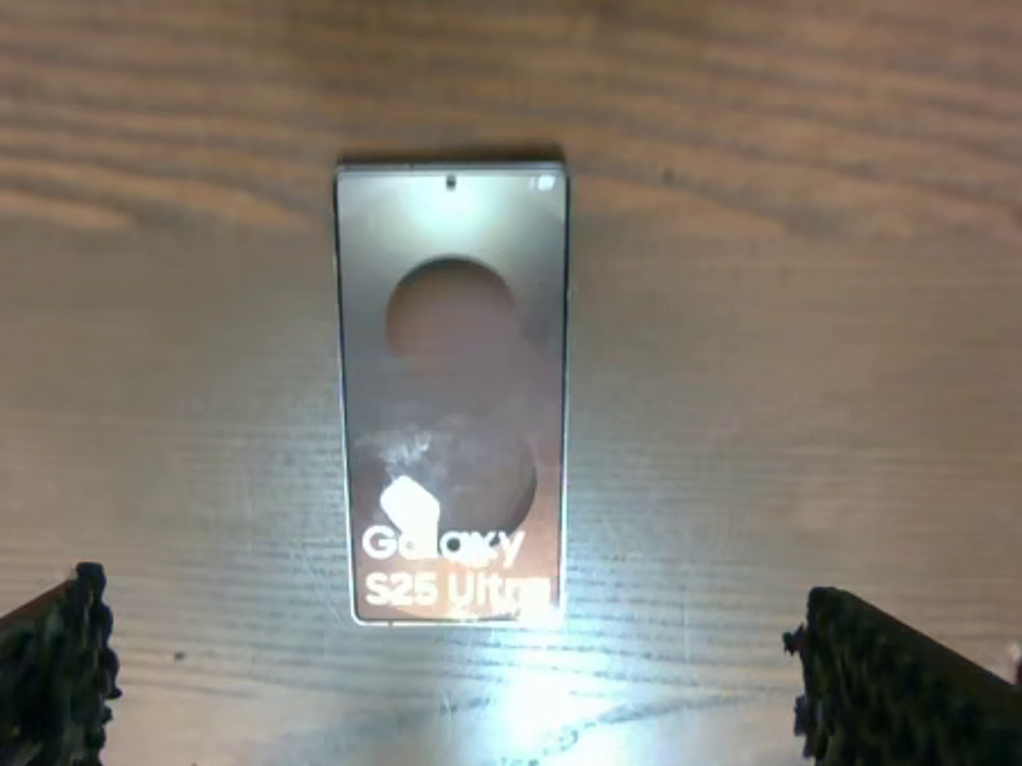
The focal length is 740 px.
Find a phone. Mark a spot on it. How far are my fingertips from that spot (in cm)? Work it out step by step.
Where the fingertips would meet: at (467, 628), depth ≈ 9.5 cm
Phone: at (452, 227), depth ≈ 23.8 cm
Forward = object depth - fingertip depth = 23.8 - 9.5 = 14.3 cm
Right of the fingertips ≈ -0.7 cm
Down from the fingertips ≈ -7.9 cm
Straight-line distance = sqrt(forward^2 + right^2 + down^2) = sqrt(14.3^2 + (-0.7)^2 + (-7.9)^2) = 16.4 cm
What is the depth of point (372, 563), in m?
0.263
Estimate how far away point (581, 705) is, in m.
0.288
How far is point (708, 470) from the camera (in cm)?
26.8
